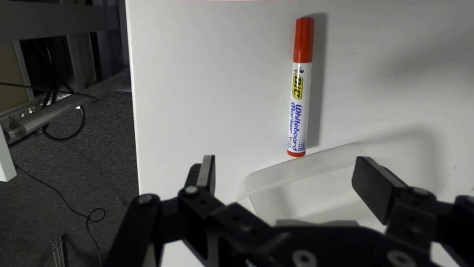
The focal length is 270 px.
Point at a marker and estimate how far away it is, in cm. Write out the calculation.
Pixel: (301, 87)
Endpoints: (296, 157), (305, 16)
Span in the image = sqrt((305 - 296)**2 + (157 - 16)**2) = 141 px
True span ~ 13.4 cm
Distance from the camera = focal length * true span / span in the image = 270 * 13.4 / 141 = 25.7 cm
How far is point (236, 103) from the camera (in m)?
0.279
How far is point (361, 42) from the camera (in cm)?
24.9
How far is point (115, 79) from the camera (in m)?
0.939
